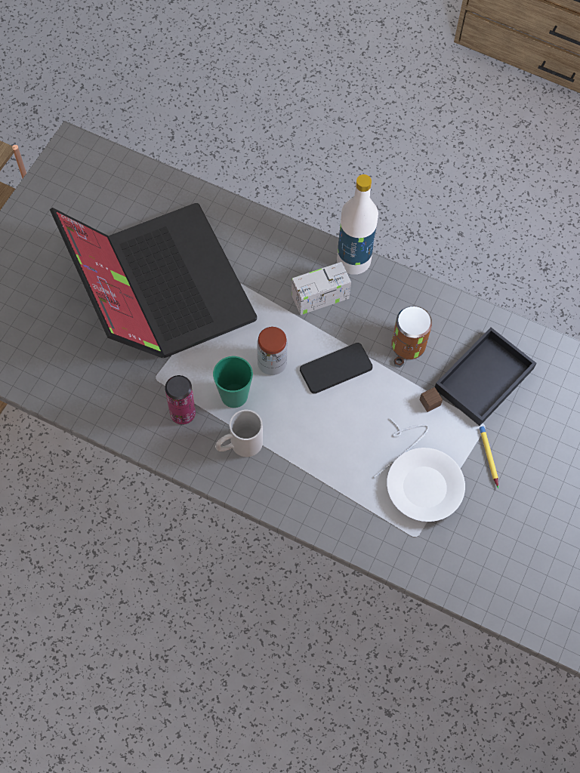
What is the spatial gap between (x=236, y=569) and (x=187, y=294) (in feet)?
3.24

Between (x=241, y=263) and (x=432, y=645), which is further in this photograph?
(x=432, y=645)

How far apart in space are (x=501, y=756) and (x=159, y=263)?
5.097 feet

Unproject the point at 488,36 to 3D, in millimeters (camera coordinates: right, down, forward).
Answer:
(666, -1171, 3841)

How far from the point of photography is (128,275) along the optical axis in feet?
8.20

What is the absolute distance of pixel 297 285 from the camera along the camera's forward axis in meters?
2.42

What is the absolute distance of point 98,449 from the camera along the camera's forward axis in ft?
10.86

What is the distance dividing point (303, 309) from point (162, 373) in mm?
331

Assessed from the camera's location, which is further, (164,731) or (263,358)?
(164,731)

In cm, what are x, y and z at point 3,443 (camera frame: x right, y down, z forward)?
(-82.7, 16.4, 331.2)

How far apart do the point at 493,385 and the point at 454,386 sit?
8.3cm

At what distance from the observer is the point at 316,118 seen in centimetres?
381.3

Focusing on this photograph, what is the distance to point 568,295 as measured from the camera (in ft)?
11.64

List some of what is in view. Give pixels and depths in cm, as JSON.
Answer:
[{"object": "phone", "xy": [336, 368], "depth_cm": 241.7}, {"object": "tray", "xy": [485, 376], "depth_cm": 242.0}]

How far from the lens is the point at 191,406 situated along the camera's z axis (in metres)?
2.31

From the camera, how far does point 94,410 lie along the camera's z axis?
2.38 m

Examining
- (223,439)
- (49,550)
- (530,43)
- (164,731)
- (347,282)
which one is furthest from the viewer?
(530,43)

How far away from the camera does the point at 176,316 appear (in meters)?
2.46
